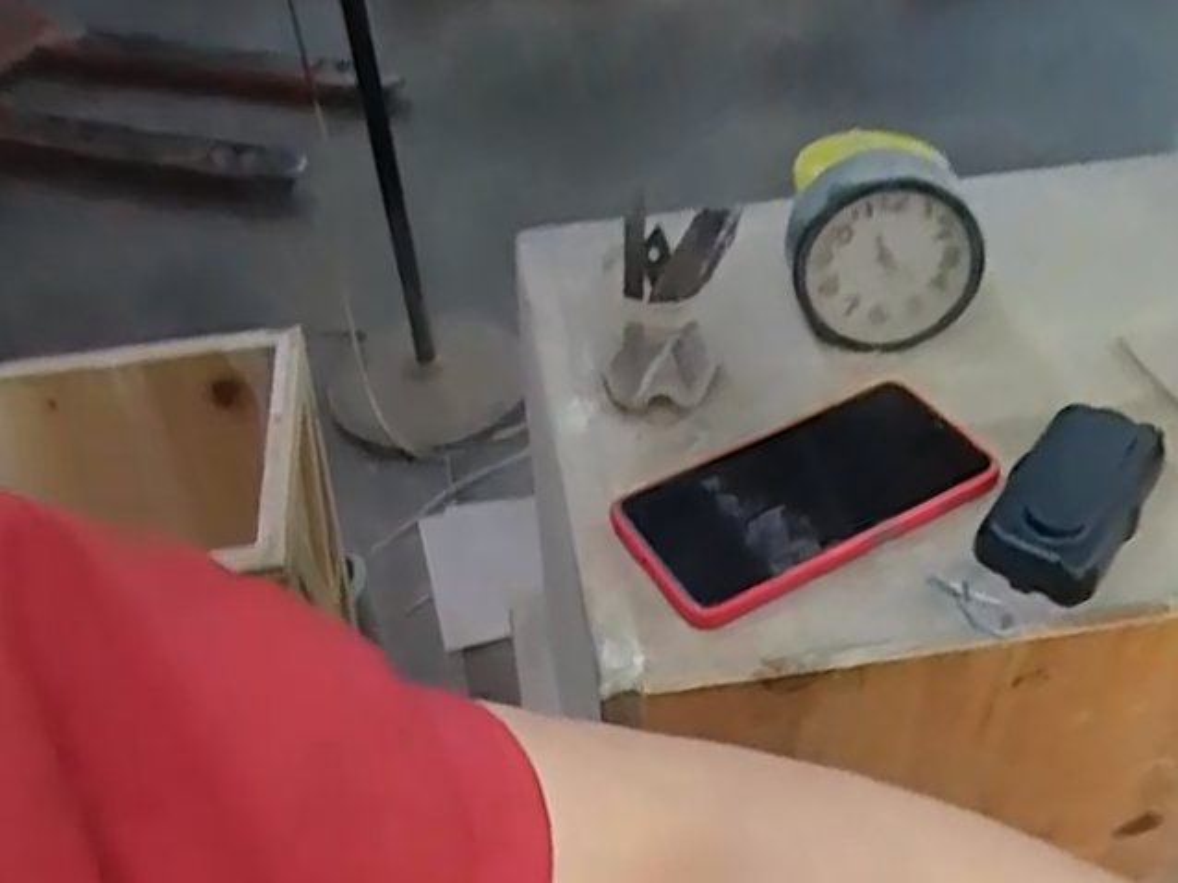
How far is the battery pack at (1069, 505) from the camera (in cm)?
49.4
